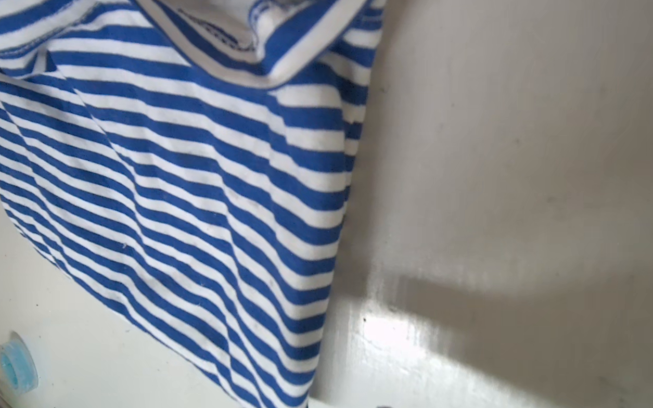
what is distance of the spot at pixel (55, 134) to the camera
Use a full sentence.
Answer:
The distance from the camera to the spot at pixel (55, 134) is 6.1 inches.
distance camera the spot at pixel (1, 108)
Use a full sentence.
Answer:
From the lens, the spot at pixel (1, 108) is about 6.7 inches away.
Distance, the spot at pixel (454, 335) to the spot at pixel (518, 98)? Use a full sentence.
Answer:
The distance separating the spot at pixel (454, 335) and the spot at pixel (518, 98) is roughly 2.5 inches.
7.7 inches — is the spot at pixel (518, 98) closer than that to the camera?
Answer:
yes
I'd like to know the distance between the spot at pixel (55, 134) and the spot at pixel (1, 108). Use a full sentence.
Answer:
Going straight from the spot at pixel (55, 134) to the spot at pixel (1, 108) covers 1.8 inches.
